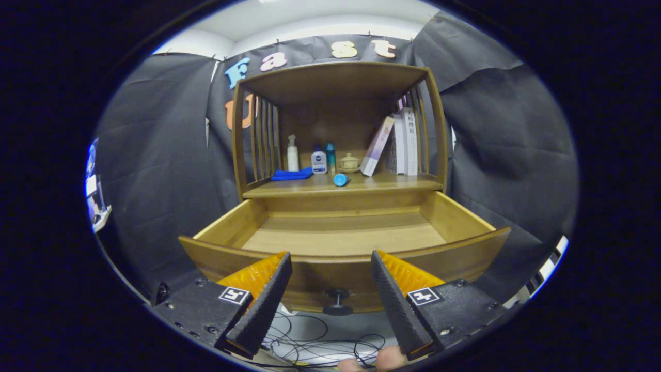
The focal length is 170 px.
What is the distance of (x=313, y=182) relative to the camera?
0.508 metres

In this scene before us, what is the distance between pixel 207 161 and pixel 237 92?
2.998ft

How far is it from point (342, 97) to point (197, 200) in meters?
1.162

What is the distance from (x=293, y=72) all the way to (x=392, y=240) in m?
0.570

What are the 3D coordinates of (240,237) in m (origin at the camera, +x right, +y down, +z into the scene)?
(-0.228, 0.138, 0.337)

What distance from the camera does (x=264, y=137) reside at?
21.66 inches

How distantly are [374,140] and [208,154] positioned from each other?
1166 millimetres

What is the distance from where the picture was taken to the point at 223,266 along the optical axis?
15.9cm

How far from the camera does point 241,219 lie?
353 mm

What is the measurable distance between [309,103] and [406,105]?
404mm

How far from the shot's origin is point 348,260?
14.6 centimetres

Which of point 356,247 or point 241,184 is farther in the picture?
point 241,184

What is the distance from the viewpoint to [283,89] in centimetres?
45.2

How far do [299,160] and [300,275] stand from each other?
62.4 cm

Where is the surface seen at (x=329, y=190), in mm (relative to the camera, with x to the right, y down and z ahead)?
(-13, 8, 394)

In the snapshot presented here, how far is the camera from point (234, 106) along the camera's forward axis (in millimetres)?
348

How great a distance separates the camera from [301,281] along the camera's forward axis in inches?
6.13

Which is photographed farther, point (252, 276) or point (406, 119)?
point (406, 119)

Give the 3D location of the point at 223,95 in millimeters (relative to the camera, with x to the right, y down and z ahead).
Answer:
(-875, -835, 866)

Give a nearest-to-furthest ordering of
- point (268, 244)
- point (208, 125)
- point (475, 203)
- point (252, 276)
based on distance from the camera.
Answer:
point (252, 276) → point (268, 244) → point (475, 203) → point (208, 125)

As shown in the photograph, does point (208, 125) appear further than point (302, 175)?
Yes

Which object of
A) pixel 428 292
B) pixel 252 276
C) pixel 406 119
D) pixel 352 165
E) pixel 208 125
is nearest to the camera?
pixel 428 292

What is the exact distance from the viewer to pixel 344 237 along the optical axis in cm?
38.0
